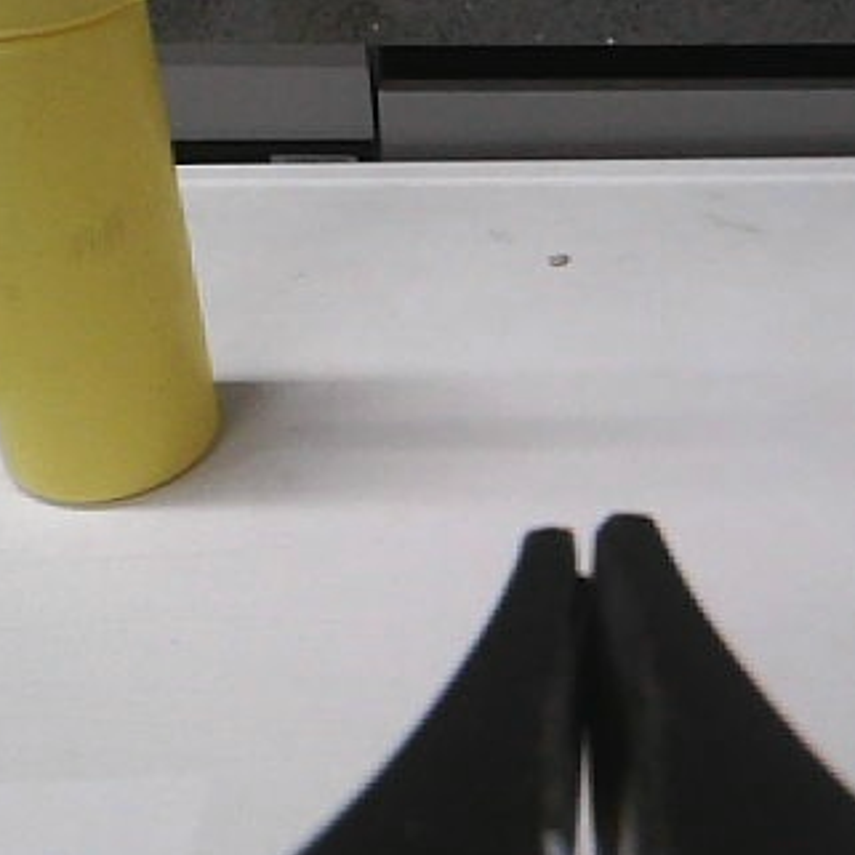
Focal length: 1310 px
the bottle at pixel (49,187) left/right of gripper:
Left.
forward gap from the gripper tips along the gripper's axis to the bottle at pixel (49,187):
218 millimeters.
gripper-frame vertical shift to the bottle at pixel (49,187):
Down 28 millimeters.
